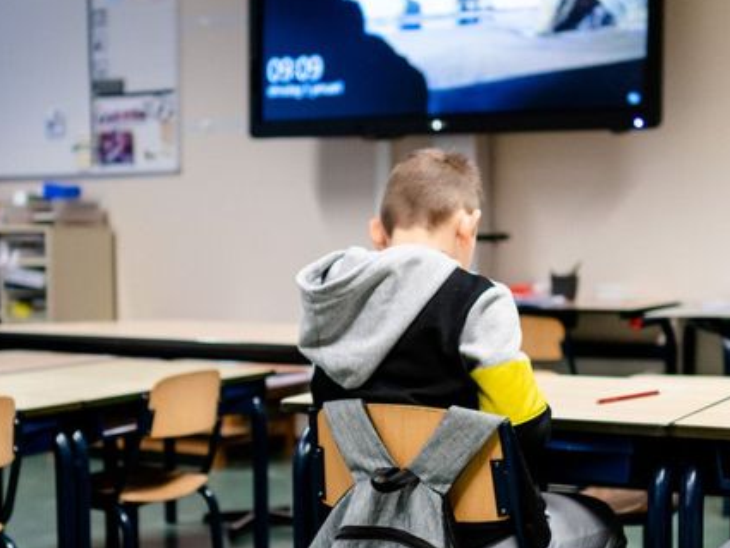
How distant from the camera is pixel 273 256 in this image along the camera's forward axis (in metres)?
6.15

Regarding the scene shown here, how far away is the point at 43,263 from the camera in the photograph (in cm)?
635

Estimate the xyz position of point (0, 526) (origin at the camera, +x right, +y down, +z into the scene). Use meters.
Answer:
(-0.79, 0.55, 3.01)

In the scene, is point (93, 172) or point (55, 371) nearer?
point (55, 371)

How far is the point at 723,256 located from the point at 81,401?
2.80 metres

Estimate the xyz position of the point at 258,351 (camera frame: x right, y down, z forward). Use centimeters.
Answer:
(-32, 24, 418)

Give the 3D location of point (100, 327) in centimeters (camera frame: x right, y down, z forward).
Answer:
(-92, 19, 485)

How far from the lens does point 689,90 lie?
507 centimetres

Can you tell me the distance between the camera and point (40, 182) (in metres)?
6.95

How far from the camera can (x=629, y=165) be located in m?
5.22

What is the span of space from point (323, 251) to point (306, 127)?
55 cm

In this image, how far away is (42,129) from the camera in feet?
22.6

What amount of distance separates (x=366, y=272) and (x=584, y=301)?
3.02 metres

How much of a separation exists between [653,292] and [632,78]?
34.3 inches

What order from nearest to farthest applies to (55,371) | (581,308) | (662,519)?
(662,519)
(55,371)
(581,308)

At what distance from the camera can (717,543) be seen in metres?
4.02

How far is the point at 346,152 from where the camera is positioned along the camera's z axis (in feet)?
19.3

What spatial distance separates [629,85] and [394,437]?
123 inches

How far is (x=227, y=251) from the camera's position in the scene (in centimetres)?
630

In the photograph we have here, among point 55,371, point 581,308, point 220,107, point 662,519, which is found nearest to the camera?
point 662,519

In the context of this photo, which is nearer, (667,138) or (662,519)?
(662,519)

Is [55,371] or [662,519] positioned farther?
[55,371]

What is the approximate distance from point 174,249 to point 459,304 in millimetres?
4507
